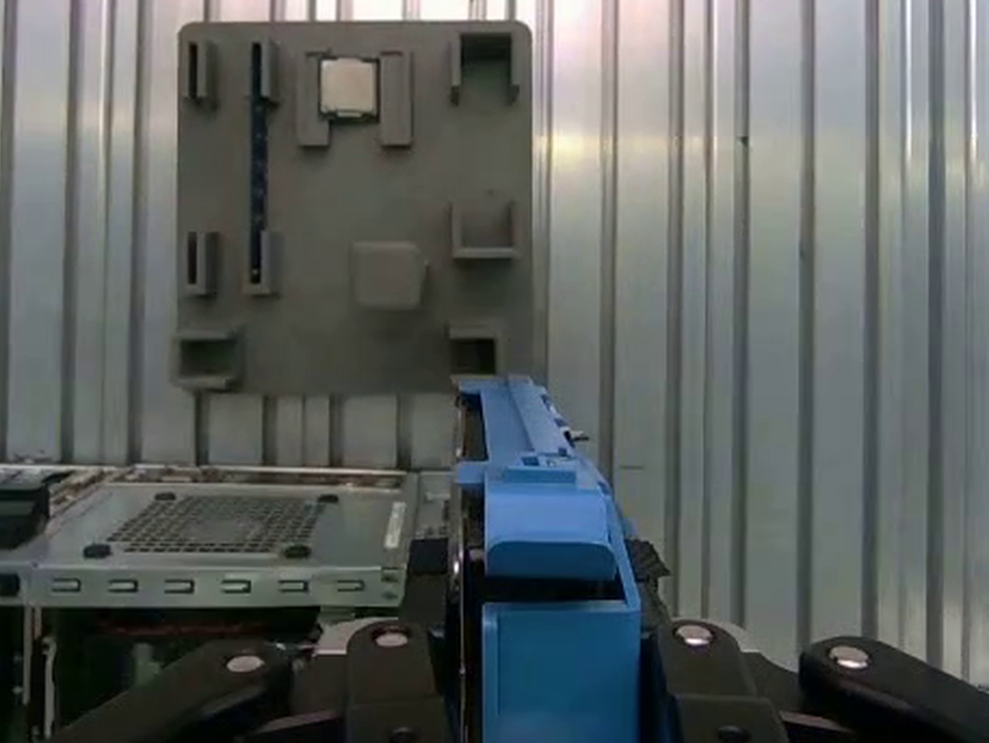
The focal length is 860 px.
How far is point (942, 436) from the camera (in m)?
0.512
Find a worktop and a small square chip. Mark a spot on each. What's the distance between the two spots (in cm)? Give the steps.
Worktop: at (823, 265), depth ≈ 51.4 cm
Small square chip: at (351, 85), depth ≈ 49.5 cm
Offset in the image plane ≈ 29.9 cm
Depth offset = 51.4 - 49.5 = 1.9 cm
Distance = √(offset in the image plane² + depth offset²) = √(29.9² + 1.9²) = 30.0 cm
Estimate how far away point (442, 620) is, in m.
0.122
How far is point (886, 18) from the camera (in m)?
0.518
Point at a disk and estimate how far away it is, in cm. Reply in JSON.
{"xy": [542, 590], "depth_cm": 11.9}
